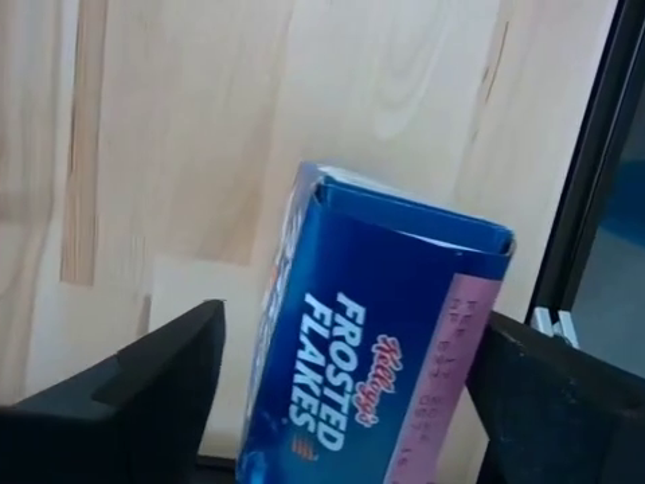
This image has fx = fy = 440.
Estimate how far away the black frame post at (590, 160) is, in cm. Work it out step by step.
Physical span: about 2.2 cm
Edges: (573, 155), (617, 168)
Span in pixels = sqrt((617 - 573)^2 + (168 - 155)^2) = 46 px
Distance = focal length * physical span / span in pixels = 440 * 2.2 / 46 = 21.0 cm
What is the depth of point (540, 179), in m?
0.20
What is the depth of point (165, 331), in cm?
8.6
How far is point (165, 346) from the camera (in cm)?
7.8
